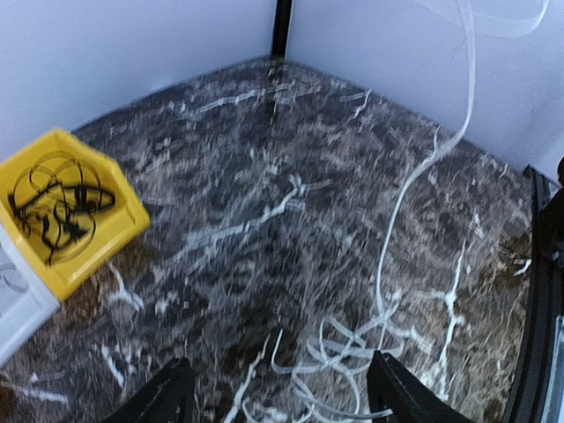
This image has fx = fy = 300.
[request] Work out whether the surface at (x=211, y=125) or the surface at (x=319, y=27) is the more distant one.
[reply] The surface at (x=319, y=27) is further away.
[request] What is the depth value of the surface at (x=107, y=351)? Roughly is fine.
[reply] Roughly 8 inches from the viewpoint.
[request] Give me the direct distance from the surface at (x=211, y=125) to the surface at (x=151, y=205). Roughly is fine.
[reply] I get 7 inches.
[request] Where along the depth axis is the surface at (x=162, y=216), counting from the camera? Roughly is fine.
[reply] That's 13 inches.
[request] From where this photo was taken, how far away is the surface at (x=76, y=241)? Roughly is fine.
[reply] Maybe 11 inches.
[request] What distance separates the surface at (x=151, y=205) from the camera? Roughly is fine.
[reply] I'd estimate 13 inches.
[request] Could you work out the distance between the surface at (x=412, y=248) and the surface at (x=107, y=351)? Roughly is fine.
[reply] That's roughly 13 inches.
